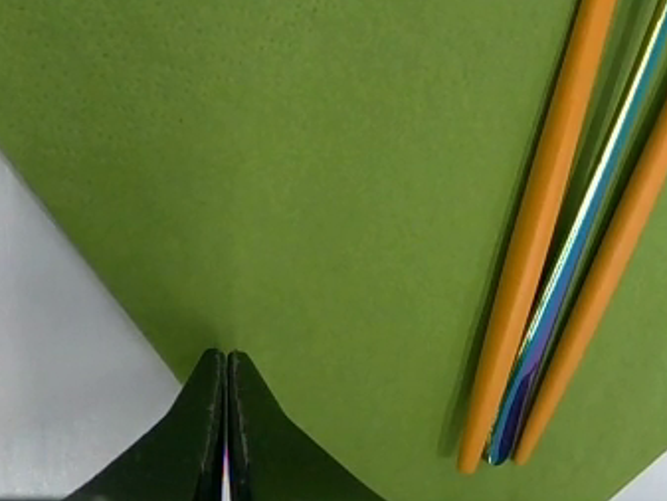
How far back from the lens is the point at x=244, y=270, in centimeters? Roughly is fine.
Somewhere near 15 cm.

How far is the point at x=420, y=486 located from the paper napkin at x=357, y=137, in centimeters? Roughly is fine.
Close to 9 cm.

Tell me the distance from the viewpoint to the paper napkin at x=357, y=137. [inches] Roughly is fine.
Close to 6 in.

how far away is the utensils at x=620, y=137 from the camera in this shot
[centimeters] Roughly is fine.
It's 18 cm away.

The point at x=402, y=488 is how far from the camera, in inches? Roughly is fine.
Estimated at 8 in.

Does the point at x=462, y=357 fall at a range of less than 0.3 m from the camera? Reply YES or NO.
YES

